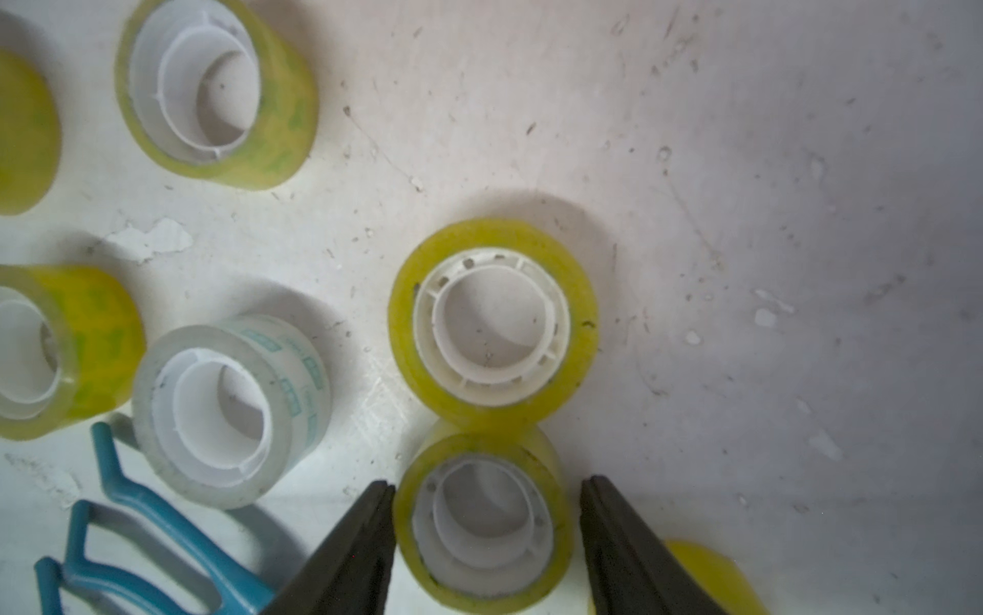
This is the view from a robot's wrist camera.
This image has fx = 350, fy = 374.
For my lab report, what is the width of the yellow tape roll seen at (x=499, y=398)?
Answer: 4.8cm.
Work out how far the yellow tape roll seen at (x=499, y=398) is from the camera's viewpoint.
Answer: 8.4cm.
